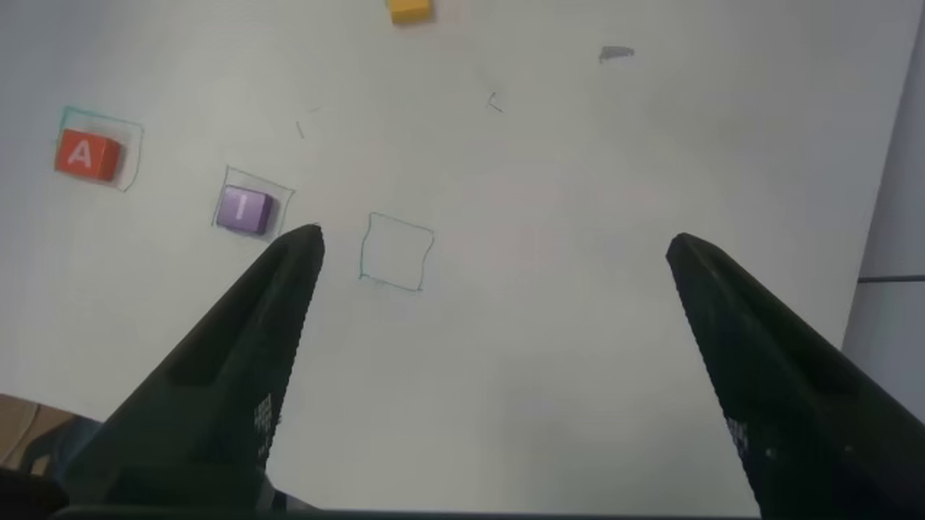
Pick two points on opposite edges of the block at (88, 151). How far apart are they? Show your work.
Actual size ≈ 3.0 cm
Edges: (82, 177), (93, 135)
Size in the image = √((93 - 82)² + (177 - 135)²) = 43 px
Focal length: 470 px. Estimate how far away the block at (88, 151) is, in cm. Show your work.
Depth = focal length · actual size / size in the image = 470 · 3.0 / 43 = 32.8 cm
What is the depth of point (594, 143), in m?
0.364
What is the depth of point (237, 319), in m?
0.089
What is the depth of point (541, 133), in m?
0.361
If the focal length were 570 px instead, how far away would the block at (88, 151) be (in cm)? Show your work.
Depth = focal length · actual size / size in the image = 570 · 3.0 / 43 = 39.8 cm
